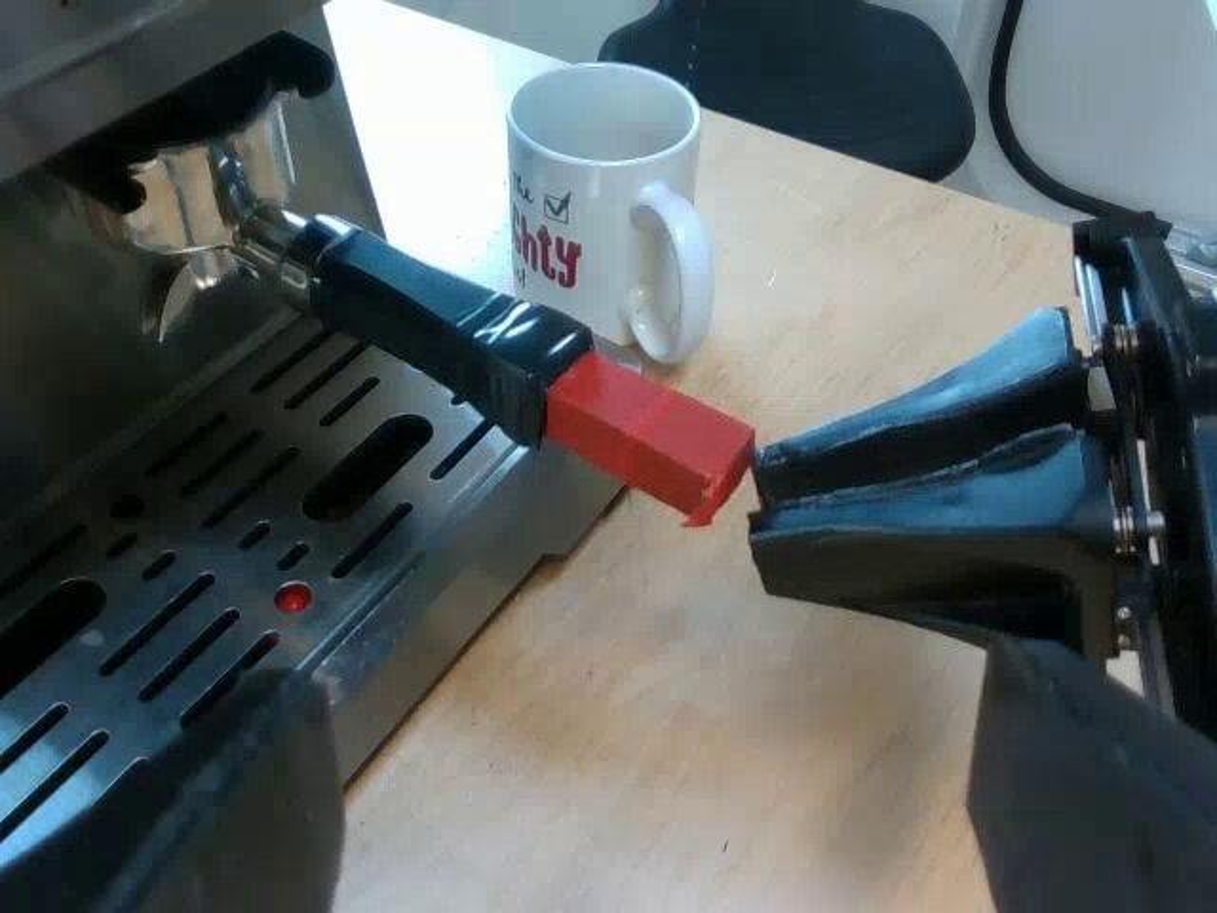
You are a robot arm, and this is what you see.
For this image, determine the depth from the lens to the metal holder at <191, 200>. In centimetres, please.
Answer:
28.7 cm
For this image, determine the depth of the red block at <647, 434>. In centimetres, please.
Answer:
25.6 cm
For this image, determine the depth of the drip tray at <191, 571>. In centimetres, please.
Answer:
35.2 cm
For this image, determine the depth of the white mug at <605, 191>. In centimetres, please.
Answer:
45.6 cm
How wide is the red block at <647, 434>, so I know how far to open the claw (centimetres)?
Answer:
2.5 cm
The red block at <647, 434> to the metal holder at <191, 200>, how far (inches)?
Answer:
5.1 in
